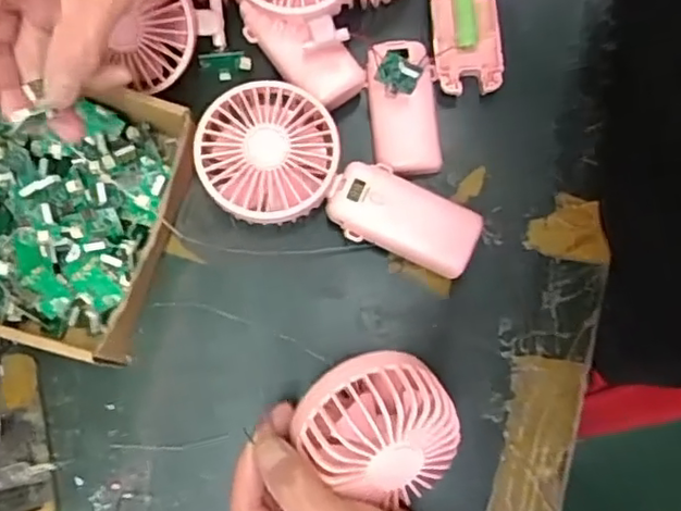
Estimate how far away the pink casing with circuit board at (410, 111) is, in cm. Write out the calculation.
Edge pixels: (395, 40), (410, 174)
Physical size ≈ 9.0 cm
Size in pixels = √((410 − 395)² + (174 − 40)²) = 135 px
Focal length ≈ 680 px
Depth = focal length × physical size ÷ size in pixels = 680 × 9.0 ÷ 135 = 45.3 cm
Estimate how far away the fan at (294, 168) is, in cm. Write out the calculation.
Edge pixels: (198, 122), (480, 235)
Physical size ≈ 19.8 cm
Size in pixels = √((480 − 198)² + (235 − 122)²) = 304 px
Depth = focal length × physical size ÷ size in pixels = 680 × 19.8 ÷ 304 = 44.3 cm
